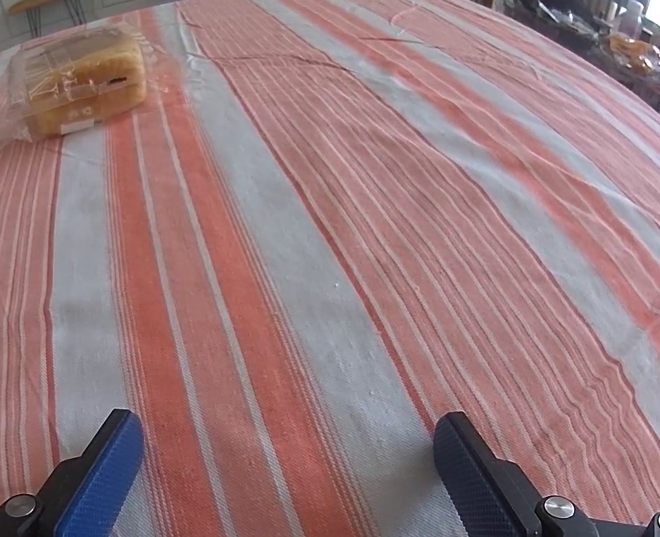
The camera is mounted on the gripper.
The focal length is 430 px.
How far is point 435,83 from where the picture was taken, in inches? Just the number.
11.0
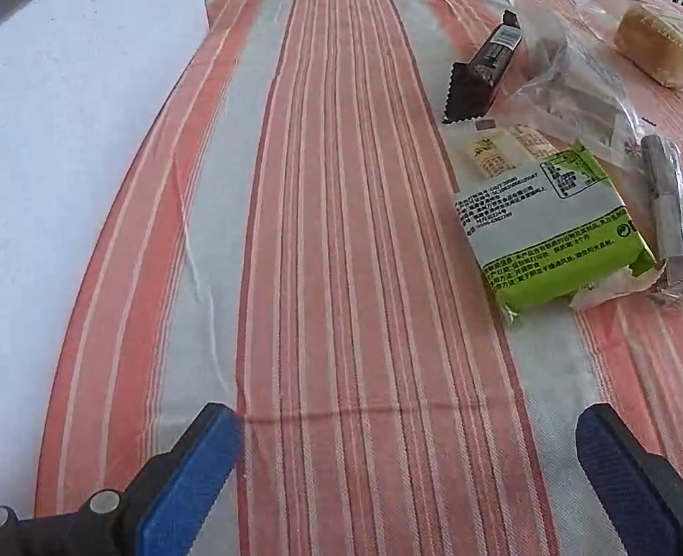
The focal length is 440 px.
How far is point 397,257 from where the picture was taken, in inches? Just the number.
6.1
